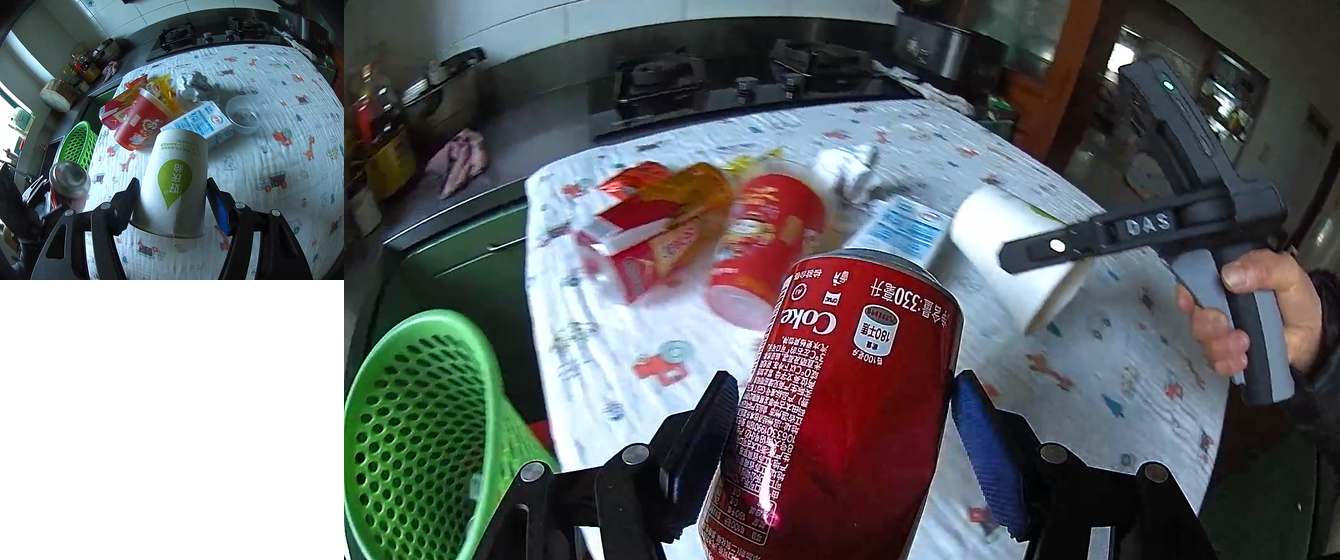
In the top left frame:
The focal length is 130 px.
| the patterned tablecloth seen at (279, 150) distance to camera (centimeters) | 17.0 |
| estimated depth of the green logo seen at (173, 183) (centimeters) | 8.7 |
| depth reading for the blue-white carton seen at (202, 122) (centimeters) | 20.5 |
